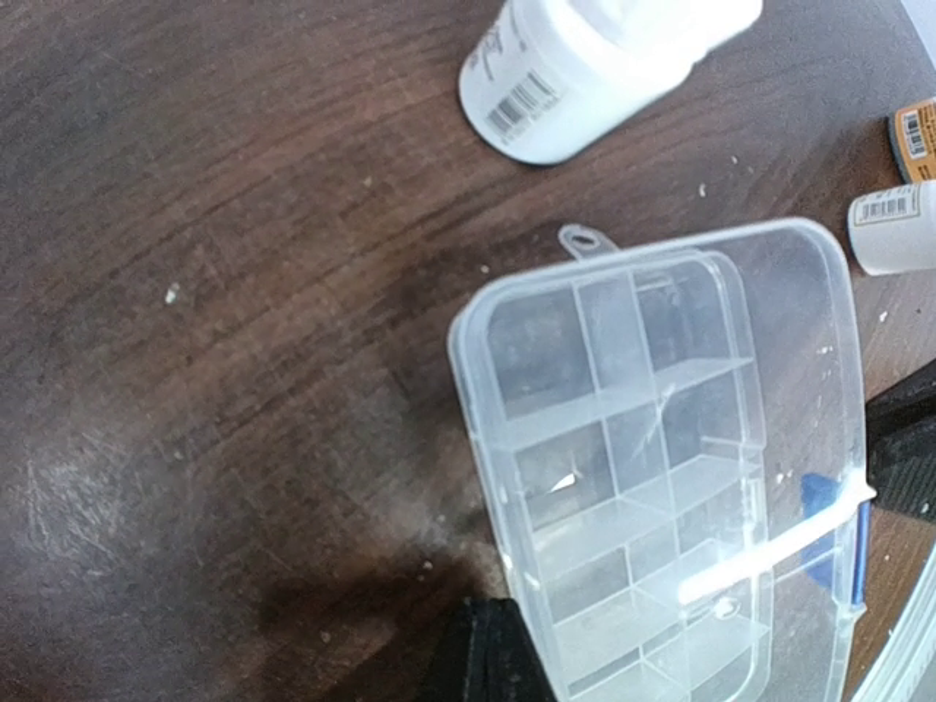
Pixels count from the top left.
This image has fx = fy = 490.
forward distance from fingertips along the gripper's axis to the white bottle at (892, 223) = 8.1 centimetres
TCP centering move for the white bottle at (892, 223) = right by 14.9 centimetres and up by 8.0 centimetres
